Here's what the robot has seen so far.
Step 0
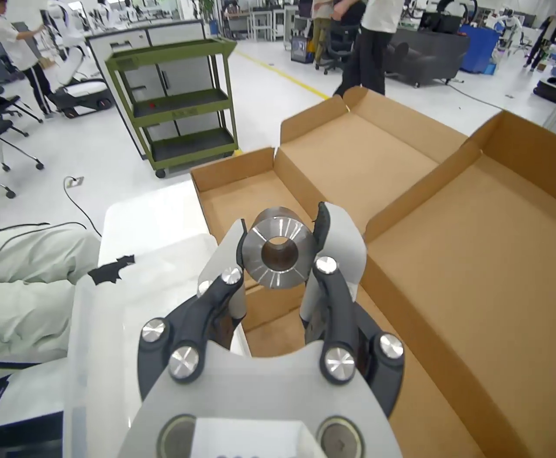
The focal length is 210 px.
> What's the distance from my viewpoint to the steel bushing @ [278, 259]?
approximately 112 millimetres
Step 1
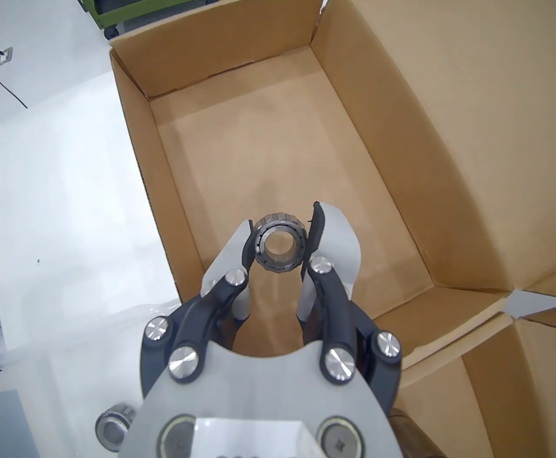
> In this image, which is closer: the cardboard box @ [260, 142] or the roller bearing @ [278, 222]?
the roller bearing
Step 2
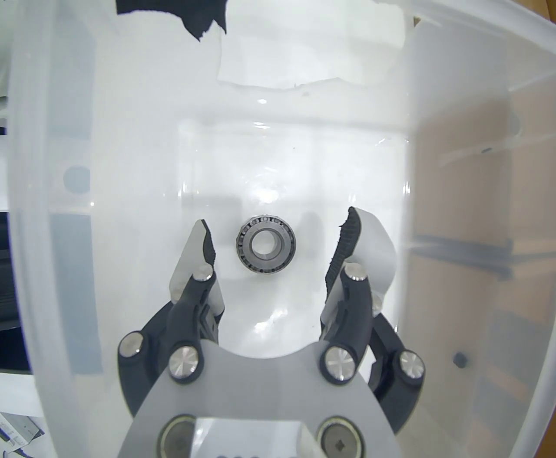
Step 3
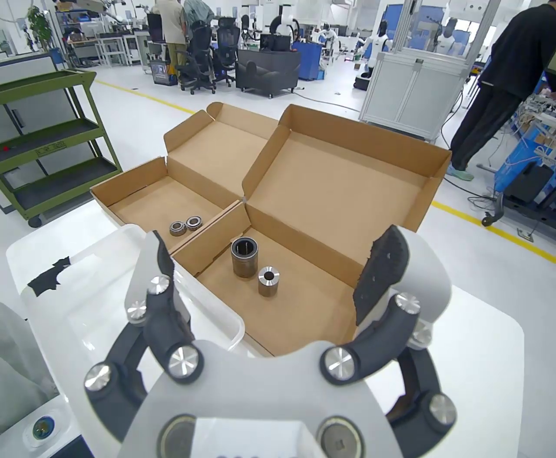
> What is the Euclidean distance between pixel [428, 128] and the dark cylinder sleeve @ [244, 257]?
approximately 2856 millimetres
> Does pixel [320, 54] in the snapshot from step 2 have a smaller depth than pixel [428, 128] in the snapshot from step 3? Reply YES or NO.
YES
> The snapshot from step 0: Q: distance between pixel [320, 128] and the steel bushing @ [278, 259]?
approximately 471 millimetres
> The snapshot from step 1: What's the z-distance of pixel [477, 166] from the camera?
approximately 139 millimetres
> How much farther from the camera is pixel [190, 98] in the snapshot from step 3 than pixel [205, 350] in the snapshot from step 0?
2920 millimetres
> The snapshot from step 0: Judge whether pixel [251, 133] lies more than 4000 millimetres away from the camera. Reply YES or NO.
NO
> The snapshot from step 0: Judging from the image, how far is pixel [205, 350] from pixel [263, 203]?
approximately 414 millimetres
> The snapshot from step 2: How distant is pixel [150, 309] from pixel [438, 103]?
approximately 241 millimetres
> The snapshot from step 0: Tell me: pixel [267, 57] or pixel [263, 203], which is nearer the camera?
pixel [263, 203]
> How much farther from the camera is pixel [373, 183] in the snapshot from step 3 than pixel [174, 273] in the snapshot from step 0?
57 millimetres
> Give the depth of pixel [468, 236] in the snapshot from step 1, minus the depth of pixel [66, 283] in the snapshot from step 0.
-382 millimetres
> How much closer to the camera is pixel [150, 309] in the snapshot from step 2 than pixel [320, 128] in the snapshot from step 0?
360 millimetres
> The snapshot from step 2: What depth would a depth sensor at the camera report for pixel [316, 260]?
approximately 153 millimetres
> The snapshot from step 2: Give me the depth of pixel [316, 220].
approximately 150 millimetres
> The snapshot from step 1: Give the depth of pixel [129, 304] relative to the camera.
approximately 193 millimetres
